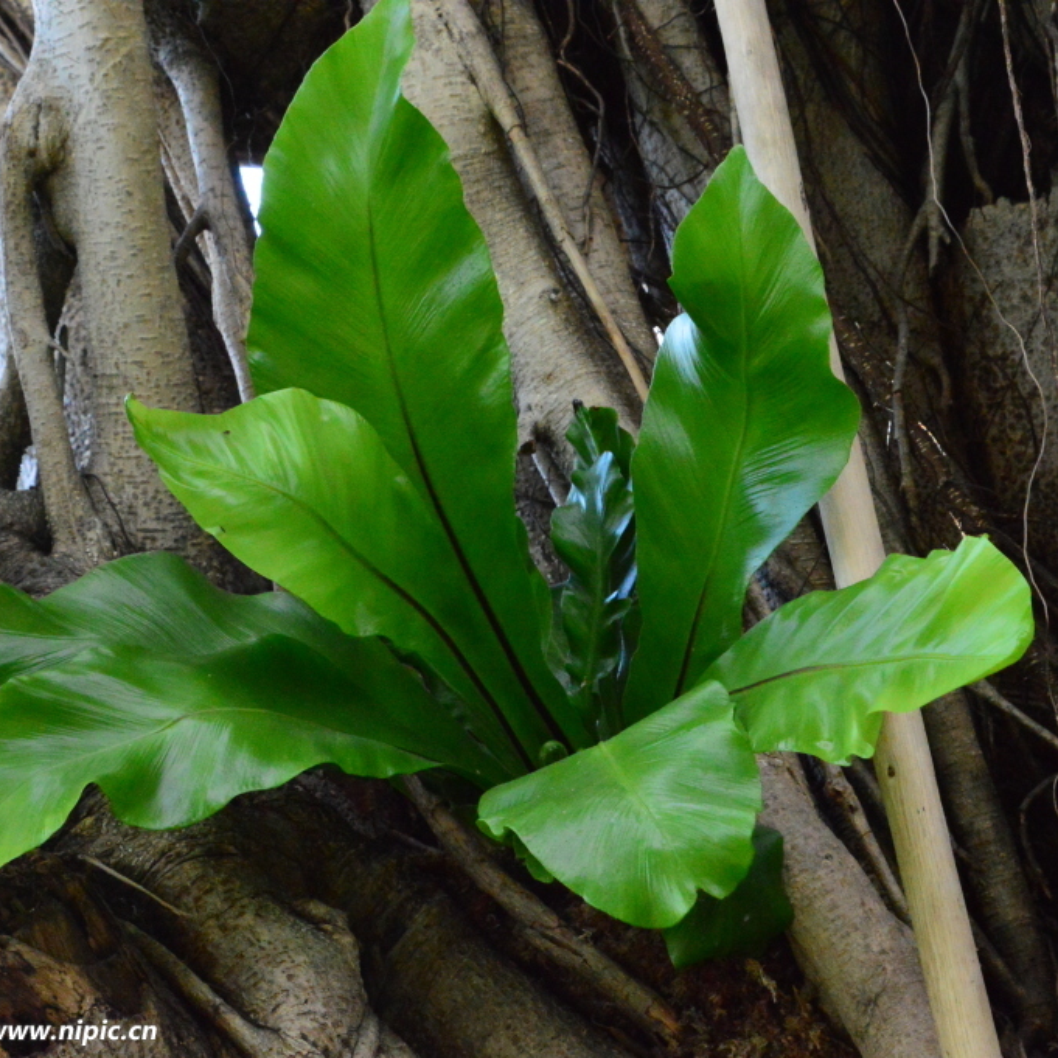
**Question:** Work out how much farther pixel [11, 185] lies from the camera than the large green leaf at [730, 424] does.
**Answer:** 32.6 centimetres.

**Question:** Quick one: depth of pixel [121, 19]?
**Answer:** 149.7 centimetres.

**Question:** What is the Euclidean distance between the large green leaf at [730, 424] and pixel [11, 185]?
**Answer:** 77.2 centimetres.

**Question:** At what distance from the camera does pixel [400, 222] appear?
**Answer:** 109.5 centimetres.

**Question:** Determine the distance from pixel [121, 19] to pixel [400, 222].
**Answer:** 58.7 centimetres.

